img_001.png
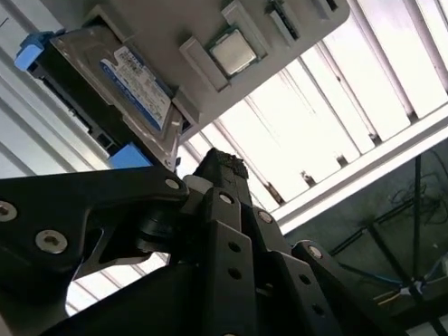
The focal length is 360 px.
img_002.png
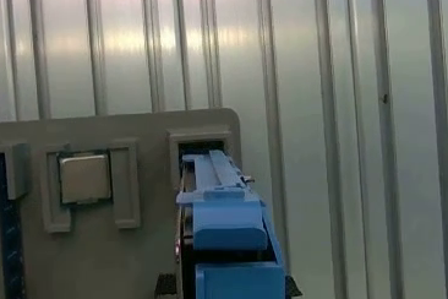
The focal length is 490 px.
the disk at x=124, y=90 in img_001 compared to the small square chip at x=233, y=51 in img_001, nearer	the disk
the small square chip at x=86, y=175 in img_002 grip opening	32mm
